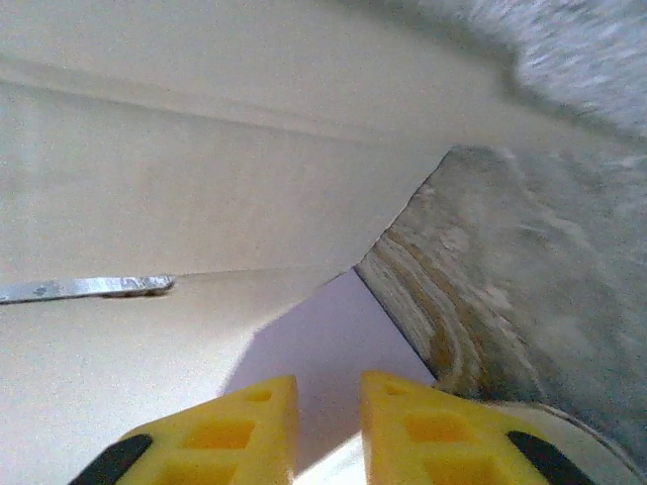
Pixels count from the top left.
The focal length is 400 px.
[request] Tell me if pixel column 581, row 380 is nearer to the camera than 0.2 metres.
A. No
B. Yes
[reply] B
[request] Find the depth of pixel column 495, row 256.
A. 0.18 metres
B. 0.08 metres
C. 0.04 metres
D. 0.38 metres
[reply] B
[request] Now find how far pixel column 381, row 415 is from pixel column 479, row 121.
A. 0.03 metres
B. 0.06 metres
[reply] B
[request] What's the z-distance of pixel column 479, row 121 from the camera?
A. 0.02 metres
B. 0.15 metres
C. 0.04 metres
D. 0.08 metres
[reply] D
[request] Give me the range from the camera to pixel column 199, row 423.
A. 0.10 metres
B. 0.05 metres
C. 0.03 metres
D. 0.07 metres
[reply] D
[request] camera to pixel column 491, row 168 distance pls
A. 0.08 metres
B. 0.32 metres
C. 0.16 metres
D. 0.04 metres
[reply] A
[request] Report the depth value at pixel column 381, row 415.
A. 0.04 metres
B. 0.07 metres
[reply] B
